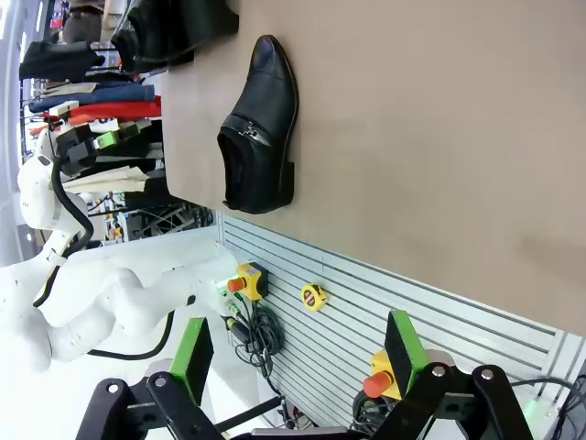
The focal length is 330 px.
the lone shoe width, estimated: 0.10 meters
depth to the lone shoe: 0.45 meters
